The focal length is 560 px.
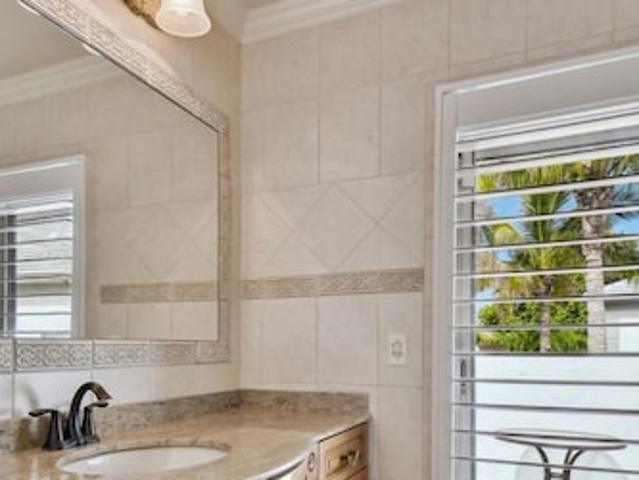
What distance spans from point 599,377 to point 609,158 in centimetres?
66

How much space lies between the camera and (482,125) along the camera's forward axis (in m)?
1.91

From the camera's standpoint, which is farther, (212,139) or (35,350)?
(212,139)

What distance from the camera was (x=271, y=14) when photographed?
2290 millimetres

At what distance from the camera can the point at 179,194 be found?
1931 millimetres

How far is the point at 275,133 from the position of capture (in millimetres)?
2262

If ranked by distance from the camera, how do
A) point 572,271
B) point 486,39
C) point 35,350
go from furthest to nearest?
1. point 486,39
2. point 572,271
3. point 35,350

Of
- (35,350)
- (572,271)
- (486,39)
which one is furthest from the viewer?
(486,39)

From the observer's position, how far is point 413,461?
1.86m

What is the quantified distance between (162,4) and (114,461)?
4.26ft

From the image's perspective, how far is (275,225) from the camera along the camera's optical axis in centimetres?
220

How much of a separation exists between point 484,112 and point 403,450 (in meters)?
1.17

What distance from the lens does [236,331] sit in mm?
2180

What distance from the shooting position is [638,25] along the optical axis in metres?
1.82

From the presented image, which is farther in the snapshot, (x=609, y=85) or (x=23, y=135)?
(x=609, y=85)

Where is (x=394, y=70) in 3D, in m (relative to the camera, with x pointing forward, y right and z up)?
(2.11, 0.26, 0.60)

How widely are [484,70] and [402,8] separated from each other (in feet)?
1.30

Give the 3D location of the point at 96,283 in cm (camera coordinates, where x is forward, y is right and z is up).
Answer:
(156, -64, -13)

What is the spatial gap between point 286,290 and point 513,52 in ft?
3.70

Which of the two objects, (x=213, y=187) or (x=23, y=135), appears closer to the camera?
(x=23, y=135)

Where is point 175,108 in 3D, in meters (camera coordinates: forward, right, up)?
(1.92, -0.49, 0.44)

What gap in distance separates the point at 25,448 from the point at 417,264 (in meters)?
1.32

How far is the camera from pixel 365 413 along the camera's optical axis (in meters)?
1.93
